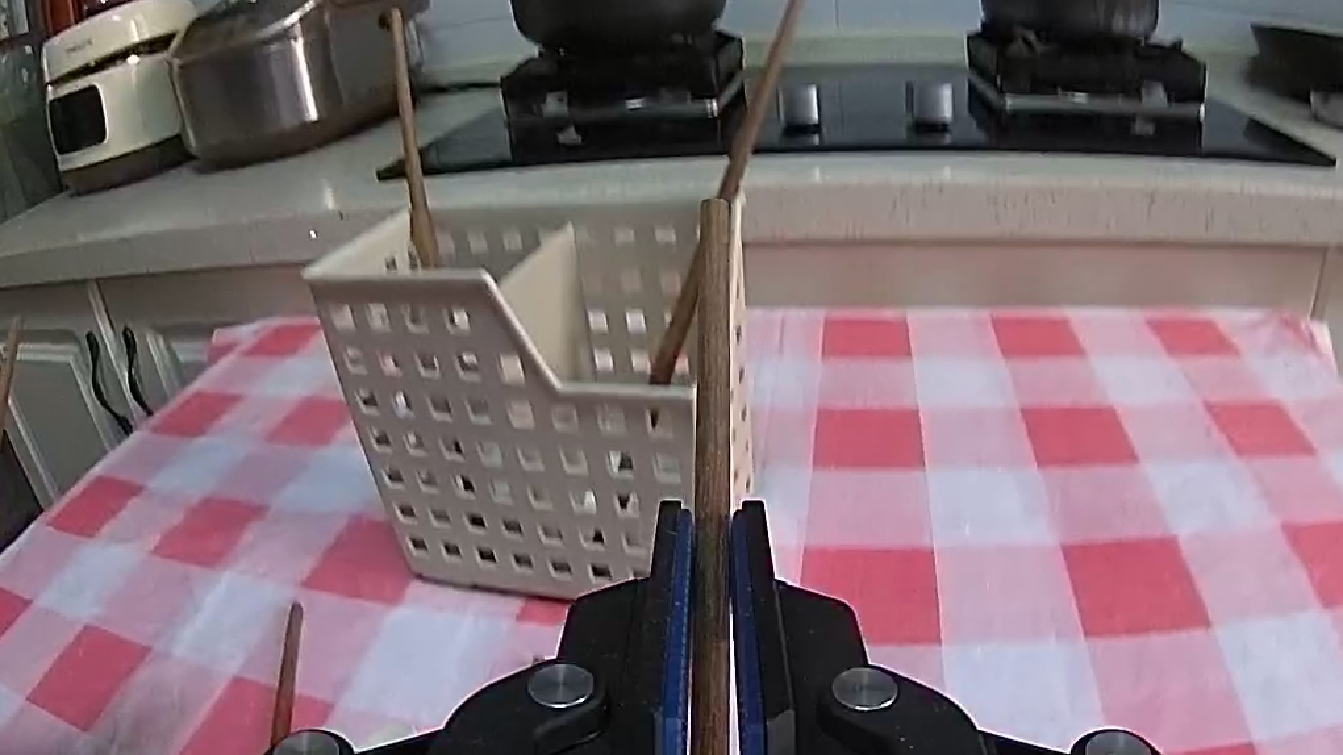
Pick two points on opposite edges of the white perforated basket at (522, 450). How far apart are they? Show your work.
Physical size ~ 15.9 cm
Opposite edges: (500, 209), (514, 590)
Size in the image = sqrt((514 - 500)**2 + (590 - 209)**2) = 381 px
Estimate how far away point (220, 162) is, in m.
0.814
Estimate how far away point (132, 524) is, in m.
0.375
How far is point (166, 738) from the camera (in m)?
0.244
